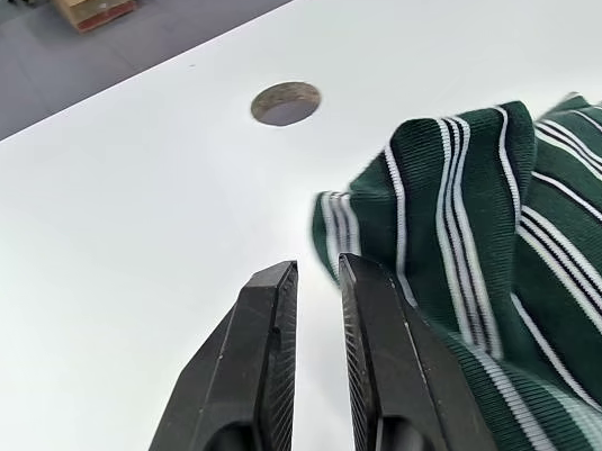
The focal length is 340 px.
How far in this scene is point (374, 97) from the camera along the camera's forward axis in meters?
0.298

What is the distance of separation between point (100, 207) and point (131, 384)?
0.470 feet

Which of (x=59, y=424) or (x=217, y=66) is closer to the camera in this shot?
(x=59, y=424)

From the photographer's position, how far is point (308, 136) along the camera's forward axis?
0.280m

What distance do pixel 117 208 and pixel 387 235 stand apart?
225 millimetres

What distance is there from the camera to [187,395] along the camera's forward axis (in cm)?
5.5

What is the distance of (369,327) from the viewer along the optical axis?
64 millimetres

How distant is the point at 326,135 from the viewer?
0.279m

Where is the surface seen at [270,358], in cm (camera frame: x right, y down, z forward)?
(-0.5, 2.4, 6.0)

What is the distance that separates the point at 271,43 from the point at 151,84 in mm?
131

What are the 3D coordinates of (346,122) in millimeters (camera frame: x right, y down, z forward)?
(36, -83, 285)

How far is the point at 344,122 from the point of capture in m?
0.285

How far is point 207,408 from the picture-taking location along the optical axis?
0.053 meters

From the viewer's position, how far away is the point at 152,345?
184mm

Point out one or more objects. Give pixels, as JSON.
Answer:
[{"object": "cloth", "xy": [533, 224]}]

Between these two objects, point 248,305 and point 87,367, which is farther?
point 87,367

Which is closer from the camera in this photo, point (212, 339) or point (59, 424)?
point (212, 339)

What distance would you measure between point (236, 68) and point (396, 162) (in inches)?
11.78
